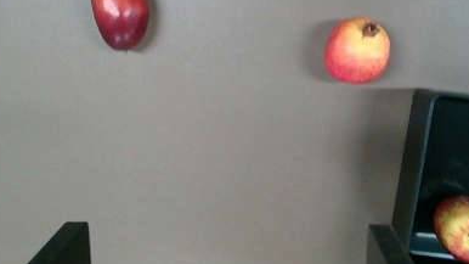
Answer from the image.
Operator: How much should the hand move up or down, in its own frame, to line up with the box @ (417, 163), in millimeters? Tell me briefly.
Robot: The gripper should go 77 millimeters down.
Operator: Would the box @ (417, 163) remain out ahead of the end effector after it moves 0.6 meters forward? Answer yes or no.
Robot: No
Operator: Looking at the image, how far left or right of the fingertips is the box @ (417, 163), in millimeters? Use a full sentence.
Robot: The TCP must translate sideways to align with the box @ (417, 163), by 193 millimeters to the right.
